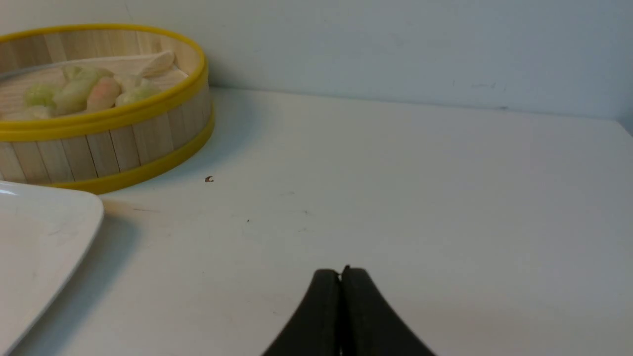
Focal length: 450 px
**If I'm looking through this camera, how far away is point <104, 175>?
[a] 377 mm
[b] 191 mm
[c] 746 mm
[d] 1474 mm**
[a] 377 mm

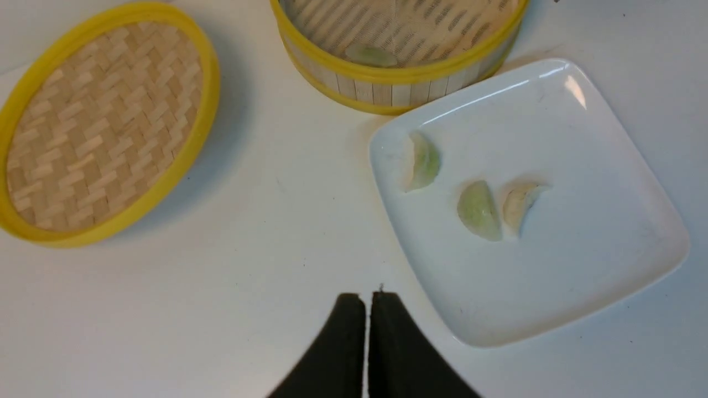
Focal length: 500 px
**If I'm looking through this camera, how far away is point <276, 44>?
[a] 1961 mm
[b] 1036 mm
[c] 547 mm
[d] 3713 mm**
[c] 547 mm

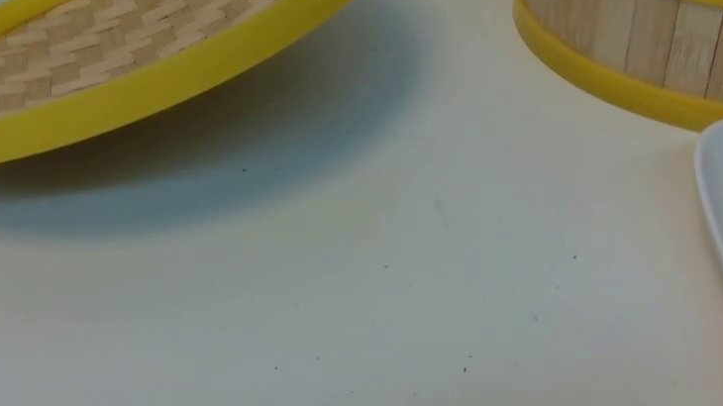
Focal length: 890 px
**If I'm looking through this camera, how far away is point <697, 223>?
[a] 183 mm
[b] 696 mm
[c] 357 mm
[d] 1358 mm**
[c] 357 mm

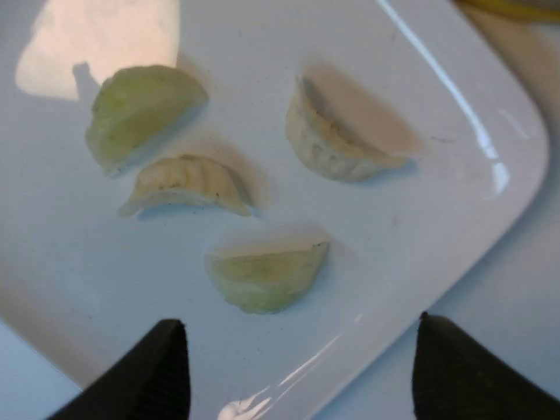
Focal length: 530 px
**If I'm looking through this camera, how far away is point <559, 391>?
[a] 154 mm
[b] 245 mm
[c] 97 mm**
[b] 245 mm

